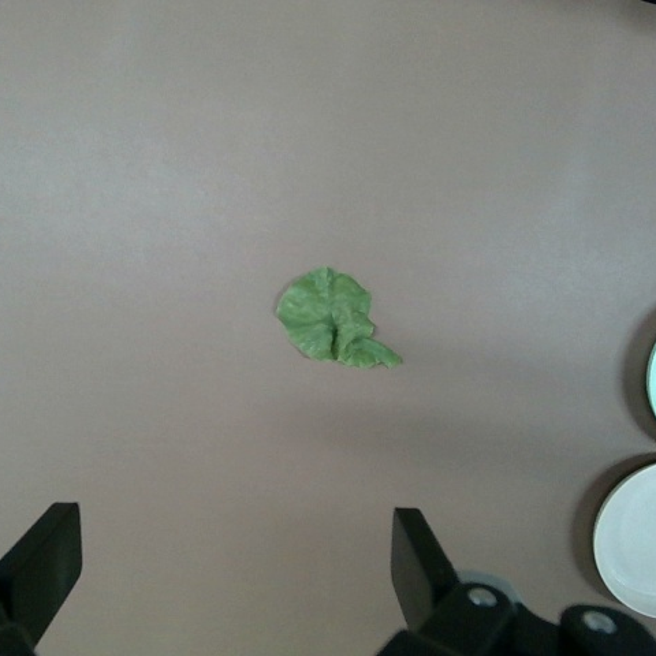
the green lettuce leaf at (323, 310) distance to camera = 60.0 cm
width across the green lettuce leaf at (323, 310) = 9.0 cm
